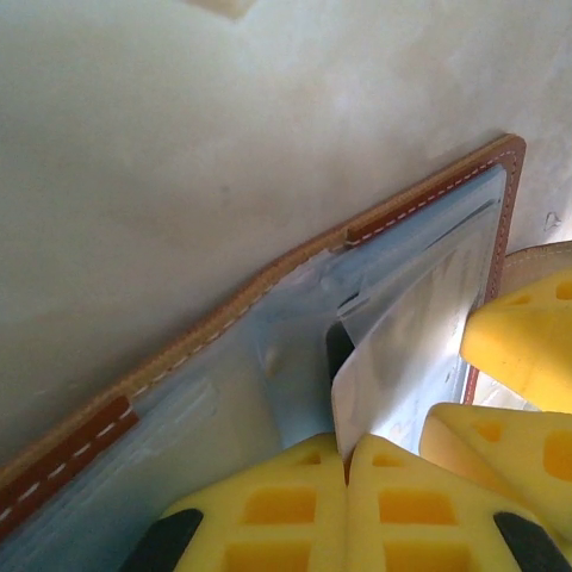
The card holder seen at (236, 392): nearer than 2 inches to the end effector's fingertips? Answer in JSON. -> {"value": true}
